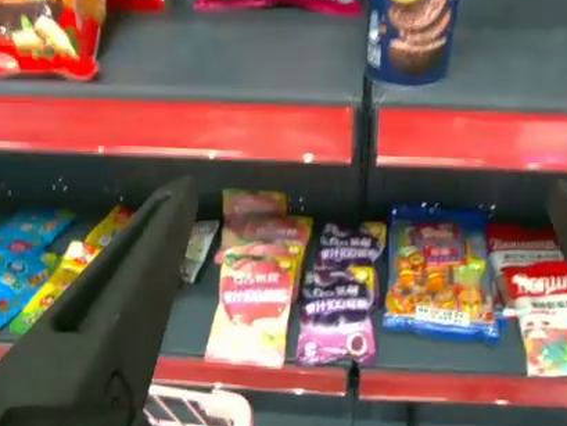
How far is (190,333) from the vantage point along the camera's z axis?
678 mm

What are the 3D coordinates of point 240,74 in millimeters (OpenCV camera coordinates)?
(-32, -109, 361)

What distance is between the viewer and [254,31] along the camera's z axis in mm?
426

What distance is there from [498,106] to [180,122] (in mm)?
231

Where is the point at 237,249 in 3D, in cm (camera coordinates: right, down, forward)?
(-6.9, 5.9, 73.9)

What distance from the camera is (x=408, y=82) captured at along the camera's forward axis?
32.3 cm

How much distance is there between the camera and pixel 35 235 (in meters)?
0.832

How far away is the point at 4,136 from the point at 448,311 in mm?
544

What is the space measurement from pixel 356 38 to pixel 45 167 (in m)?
0.647

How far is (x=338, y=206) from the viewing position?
0.797m

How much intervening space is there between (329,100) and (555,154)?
6.60 inches

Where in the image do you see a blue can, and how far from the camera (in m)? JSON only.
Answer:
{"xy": [412, 14], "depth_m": 0.291}

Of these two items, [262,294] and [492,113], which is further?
[262,294]

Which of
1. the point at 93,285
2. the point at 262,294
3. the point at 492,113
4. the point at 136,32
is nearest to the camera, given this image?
the point at 93,285

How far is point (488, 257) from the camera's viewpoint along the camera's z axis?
682 mm

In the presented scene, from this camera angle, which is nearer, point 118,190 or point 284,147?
point 284,147

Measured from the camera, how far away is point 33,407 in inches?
2.68

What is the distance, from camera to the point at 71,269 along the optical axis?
771 mm
